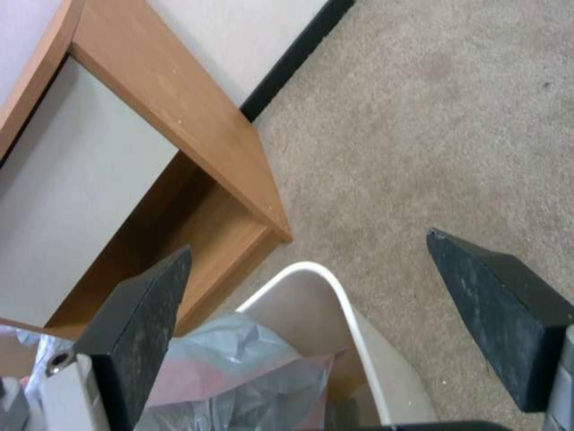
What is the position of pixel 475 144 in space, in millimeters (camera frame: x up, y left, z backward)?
(93, -320, -493)

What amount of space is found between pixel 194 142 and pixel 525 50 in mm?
572

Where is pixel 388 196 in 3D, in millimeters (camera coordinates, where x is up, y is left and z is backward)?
(30, -191, -551)

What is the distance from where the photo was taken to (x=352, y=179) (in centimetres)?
60.8

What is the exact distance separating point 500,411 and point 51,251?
664 millimetres

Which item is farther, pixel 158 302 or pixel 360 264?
pixel 360 264

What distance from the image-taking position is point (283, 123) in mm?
792

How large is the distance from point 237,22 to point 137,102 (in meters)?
0.44

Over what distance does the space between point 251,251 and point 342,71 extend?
0.41 m

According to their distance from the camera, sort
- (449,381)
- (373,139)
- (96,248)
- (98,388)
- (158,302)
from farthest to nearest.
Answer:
(373,139)
(96,248)
(449,381)
(158,302)
(98,388)

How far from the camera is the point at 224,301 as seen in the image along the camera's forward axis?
68.3 centimetres

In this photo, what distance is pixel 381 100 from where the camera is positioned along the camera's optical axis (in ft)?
2.08

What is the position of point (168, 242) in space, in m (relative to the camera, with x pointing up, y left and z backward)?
(-0.050, 0.315, -0.772)

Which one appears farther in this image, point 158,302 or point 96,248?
point 96,248

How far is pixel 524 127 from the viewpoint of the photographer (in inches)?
18.04

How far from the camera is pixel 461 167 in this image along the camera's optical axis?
1.614ft

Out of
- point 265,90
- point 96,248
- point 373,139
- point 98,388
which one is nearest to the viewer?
point 98,388

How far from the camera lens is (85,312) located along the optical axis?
59.1cm

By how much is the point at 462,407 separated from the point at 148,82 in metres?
0.55

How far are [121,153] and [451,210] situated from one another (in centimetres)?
51.7

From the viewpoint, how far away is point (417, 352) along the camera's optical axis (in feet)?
1.42

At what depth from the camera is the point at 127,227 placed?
2.639ft

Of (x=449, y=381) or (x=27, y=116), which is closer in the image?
(x=27, y=116)
